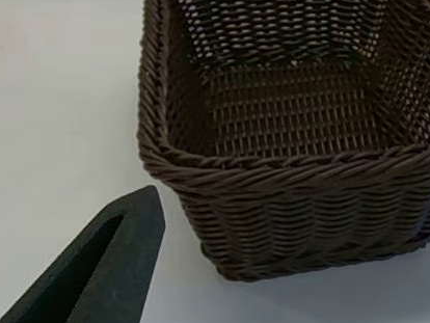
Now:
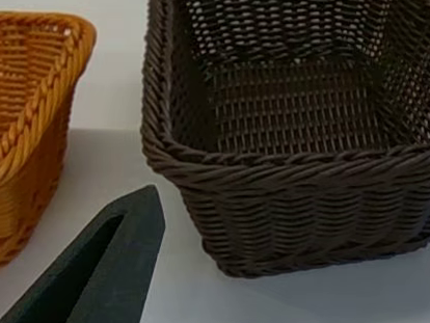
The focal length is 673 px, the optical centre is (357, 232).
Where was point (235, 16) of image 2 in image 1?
[231, 19]
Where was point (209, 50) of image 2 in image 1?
[205, 53]
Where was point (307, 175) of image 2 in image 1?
[304, 176]
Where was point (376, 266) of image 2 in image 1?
[374, 267]
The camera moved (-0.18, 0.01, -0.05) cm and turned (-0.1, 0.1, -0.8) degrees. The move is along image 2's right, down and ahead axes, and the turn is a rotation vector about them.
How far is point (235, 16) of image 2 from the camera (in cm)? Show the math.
In image 1: (231, 19)
Lens distortion: small
With the camera's turn undone = (231, 19) rotated by (0.1, -0.1, 0.8) degrees = (233, 16)
Disparity in x = 233 - 235 = -2 px, too small to triangulate
Estimated depth: about 54.2 cm
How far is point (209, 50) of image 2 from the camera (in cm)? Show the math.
In image 1: (205, 53)
Lens distortion: small
With the camera's turn undone = (205, 53) rotated by (0.1, -0.1, 0.8) degrees = (206, 50)
Disparity in x = 206 - 209 = -3 px, too small to triangulate
Estimated depth: about 54.8 cm
